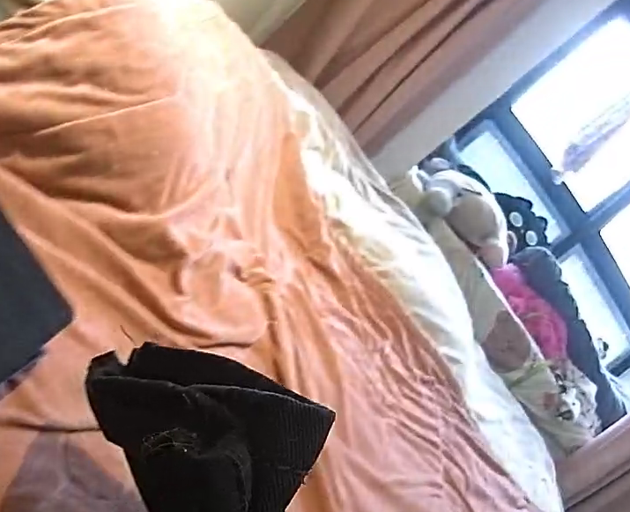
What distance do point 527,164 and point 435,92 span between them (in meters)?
1.067

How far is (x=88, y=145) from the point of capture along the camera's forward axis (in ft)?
1.573

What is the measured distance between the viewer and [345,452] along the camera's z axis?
0.600 metres

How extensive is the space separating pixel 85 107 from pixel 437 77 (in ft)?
4.253

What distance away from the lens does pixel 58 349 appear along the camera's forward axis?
1.191ft

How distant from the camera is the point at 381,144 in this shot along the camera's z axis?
67.38 inches

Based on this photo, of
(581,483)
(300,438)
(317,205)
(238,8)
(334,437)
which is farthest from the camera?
(581,483)

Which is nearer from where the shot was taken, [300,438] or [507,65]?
[300,438]

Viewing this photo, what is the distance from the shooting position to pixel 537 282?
195.1 cm

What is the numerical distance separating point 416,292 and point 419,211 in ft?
2.071

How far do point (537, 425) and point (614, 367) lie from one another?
1074 mm

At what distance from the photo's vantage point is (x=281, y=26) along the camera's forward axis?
1.633m

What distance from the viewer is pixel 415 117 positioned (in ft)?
5.569

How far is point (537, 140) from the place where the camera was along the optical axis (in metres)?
2.451

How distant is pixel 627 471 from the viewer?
161.2 cm

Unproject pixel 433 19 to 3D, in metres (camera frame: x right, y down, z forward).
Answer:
(0.368, -0.704, 1.489)

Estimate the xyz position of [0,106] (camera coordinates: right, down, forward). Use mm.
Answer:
(-273, -145, 417)

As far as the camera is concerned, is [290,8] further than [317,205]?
Yes

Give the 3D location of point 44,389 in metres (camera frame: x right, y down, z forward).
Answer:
(-0.182, 0.087, 0.328)

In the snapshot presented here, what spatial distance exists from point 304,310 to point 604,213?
7.304 ft

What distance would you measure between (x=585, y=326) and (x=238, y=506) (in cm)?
212.6

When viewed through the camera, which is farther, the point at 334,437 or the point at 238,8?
the point at 238,8

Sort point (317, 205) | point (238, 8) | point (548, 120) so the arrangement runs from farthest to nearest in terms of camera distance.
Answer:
point (548, 120)
point (238, 8)
point (317, 205)
